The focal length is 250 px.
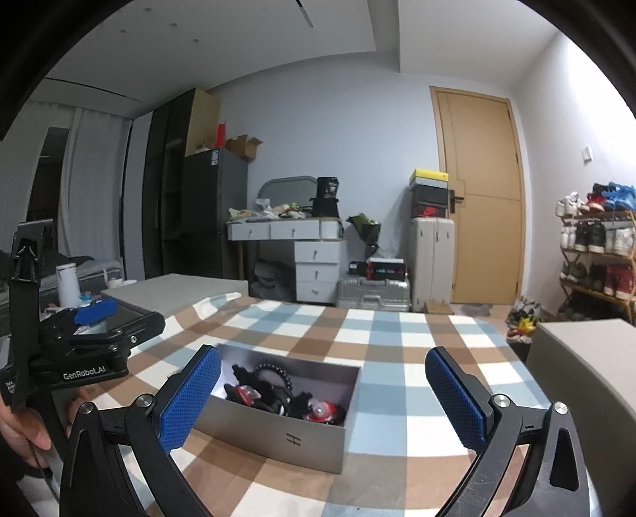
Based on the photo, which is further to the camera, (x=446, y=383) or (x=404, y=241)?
(x=404, y=241)

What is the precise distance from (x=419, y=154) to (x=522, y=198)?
1.108m

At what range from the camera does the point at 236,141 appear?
2.093 m

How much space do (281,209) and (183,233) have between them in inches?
39.69

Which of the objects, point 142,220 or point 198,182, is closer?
point 198,182

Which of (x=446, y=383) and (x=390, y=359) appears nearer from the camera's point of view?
(x=446, y=383)

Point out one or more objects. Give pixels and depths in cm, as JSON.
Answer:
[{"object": "grey box", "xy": [274, 433], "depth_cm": 16.9}]

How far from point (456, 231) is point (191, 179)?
2457 mm

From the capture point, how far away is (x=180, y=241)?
2.164m

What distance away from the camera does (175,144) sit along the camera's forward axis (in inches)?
77.42

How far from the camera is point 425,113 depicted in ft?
5.855

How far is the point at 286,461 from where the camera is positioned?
173 millimetres

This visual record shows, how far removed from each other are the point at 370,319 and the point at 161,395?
0.519m

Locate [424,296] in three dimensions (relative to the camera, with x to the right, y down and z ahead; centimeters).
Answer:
(69.4, 13.6, 159.9)

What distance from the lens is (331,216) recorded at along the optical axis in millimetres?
1808

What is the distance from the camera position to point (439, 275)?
1.559 metres

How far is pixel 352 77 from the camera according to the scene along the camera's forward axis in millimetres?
1870

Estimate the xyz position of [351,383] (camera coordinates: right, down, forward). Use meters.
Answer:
(0.029, 0.115, 0.246)
